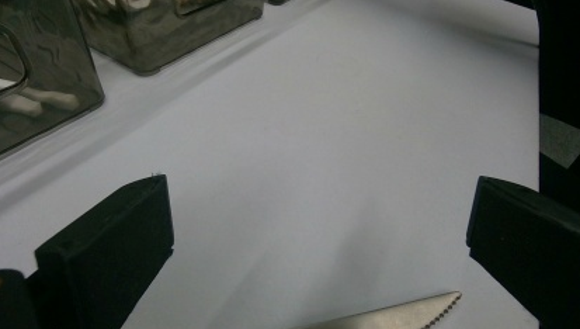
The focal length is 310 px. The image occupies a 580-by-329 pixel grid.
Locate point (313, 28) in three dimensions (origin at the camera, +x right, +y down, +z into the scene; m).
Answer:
(0.024, -0.135, 0.303)

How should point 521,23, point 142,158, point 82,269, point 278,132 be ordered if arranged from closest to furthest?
point 82,269 < point 142,158 < point 278,132 < point 521,23

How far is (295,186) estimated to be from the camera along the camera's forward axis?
0.570ft

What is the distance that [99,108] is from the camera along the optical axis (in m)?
0.189

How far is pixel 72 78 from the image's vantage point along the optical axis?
167mm

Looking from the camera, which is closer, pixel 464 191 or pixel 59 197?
pixel 59 197

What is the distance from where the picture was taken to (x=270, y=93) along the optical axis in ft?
0.739

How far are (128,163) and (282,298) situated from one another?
0.109 metres

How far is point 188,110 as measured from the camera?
0.201m

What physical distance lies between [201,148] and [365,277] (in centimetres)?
11.5

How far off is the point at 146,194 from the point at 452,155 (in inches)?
7.96

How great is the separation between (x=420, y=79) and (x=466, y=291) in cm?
18.8

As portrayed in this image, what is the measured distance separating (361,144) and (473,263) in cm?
9.4

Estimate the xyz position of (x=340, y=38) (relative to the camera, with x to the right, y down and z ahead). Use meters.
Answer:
(0.049, -0.123, 0.298)

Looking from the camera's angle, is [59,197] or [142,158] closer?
[59,197]

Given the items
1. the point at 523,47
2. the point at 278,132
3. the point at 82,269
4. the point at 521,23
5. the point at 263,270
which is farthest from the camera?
the point at 521,23

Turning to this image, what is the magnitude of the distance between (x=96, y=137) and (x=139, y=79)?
0.059m

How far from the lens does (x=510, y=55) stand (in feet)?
1.093

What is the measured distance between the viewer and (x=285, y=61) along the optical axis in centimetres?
25.7

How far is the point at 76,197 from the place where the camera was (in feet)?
0.488

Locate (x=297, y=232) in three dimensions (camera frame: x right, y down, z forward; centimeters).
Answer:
(0.4, 3.4, 15.4)

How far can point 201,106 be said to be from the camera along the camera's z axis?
0.675 ft

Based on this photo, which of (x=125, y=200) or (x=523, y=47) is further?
(x=523, y=47)
